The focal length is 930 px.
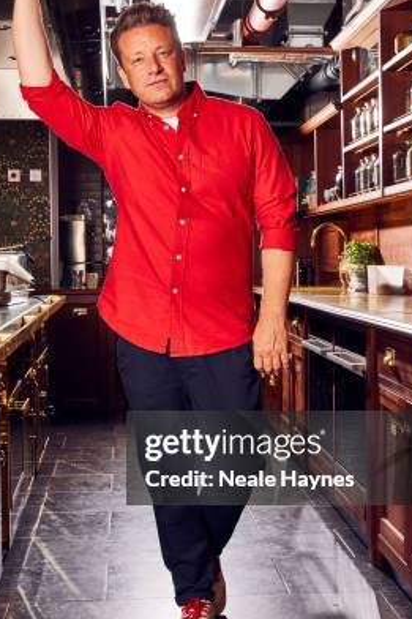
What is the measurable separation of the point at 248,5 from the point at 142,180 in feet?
19.3

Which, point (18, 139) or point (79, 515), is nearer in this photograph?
point (79, 515)

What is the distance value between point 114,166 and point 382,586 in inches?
66.1

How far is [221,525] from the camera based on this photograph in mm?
2681

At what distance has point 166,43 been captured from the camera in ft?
8.05

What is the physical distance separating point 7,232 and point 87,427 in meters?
1.81

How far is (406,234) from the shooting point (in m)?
4.92

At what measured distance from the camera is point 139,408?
2593 millimetres

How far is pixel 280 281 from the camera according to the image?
255cm

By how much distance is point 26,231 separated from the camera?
288 inches

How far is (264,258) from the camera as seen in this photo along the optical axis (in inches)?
102

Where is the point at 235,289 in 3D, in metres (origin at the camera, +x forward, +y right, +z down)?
(2.58, 0.08, -0.05)

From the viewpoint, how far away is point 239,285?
2590 mm

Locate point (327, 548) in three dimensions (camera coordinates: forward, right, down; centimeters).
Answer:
(361, 47, 92)

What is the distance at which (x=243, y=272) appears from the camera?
103 inches

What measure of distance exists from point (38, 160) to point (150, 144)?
4988 millimetres

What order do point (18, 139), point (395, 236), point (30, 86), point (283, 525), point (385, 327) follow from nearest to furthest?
point (30, 86) < point (385, 327) < point (283, 525) < point (395, 236) < point (18, 139)

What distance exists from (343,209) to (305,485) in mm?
1963

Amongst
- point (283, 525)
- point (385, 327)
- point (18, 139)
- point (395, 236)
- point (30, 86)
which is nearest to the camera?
point (30, 86)

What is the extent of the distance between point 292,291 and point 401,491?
2.60 m

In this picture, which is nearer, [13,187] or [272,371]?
[272,371]

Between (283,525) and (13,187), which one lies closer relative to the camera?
(283,525)

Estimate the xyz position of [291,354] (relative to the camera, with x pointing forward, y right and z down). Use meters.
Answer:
(5.06, 0.46, 0.24)
